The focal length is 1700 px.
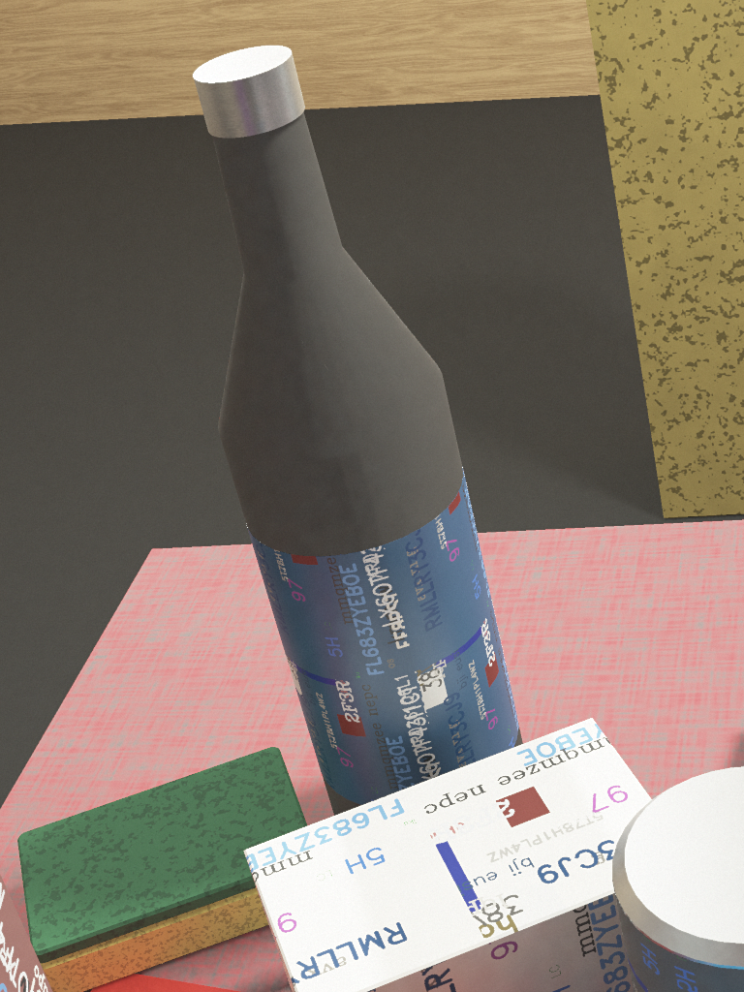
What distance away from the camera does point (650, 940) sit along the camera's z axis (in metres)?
0.440

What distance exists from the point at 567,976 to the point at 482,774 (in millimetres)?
76

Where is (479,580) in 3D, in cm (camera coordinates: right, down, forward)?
(3.7, 2.9, 58.2)

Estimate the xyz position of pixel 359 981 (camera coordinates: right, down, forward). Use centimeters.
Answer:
(-0.4, 14.4, 50.4)

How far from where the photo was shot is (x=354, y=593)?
55.3 centimetres

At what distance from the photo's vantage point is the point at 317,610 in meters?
0.561

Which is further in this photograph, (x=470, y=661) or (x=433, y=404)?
(x=470, y=661)

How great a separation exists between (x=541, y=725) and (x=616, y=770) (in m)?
0.130

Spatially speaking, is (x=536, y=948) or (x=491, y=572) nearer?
(x=536, y=948)

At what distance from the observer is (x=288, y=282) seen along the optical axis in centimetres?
52.0

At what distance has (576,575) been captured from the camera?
77.0 centimetres

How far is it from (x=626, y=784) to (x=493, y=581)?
0.237m

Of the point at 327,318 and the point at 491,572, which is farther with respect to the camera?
the point at 491,572

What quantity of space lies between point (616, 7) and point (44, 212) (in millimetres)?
2225

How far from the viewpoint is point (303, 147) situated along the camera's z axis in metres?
0.507

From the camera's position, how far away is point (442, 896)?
526mm

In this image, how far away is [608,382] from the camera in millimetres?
2647

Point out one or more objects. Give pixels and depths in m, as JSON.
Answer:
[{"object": "bottle", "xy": [347, 470], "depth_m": 0.529}]
